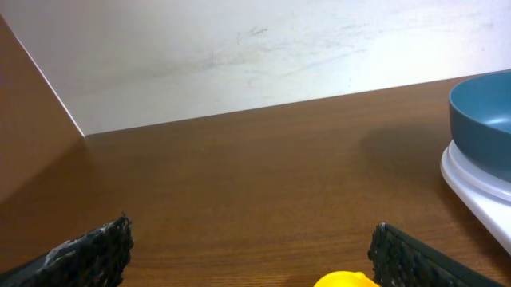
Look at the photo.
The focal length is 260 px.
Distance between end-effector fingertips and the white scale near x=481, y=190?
0.29 metres
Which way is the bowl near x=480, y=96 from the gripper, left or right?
right
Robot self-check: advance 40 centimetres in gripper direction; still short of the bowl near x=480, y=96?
no
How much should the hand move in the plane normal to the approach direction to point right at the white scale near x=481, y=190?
right: 0.23 metres; down: 0.09 metres
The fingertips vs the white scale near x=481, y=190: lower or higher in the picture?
lower
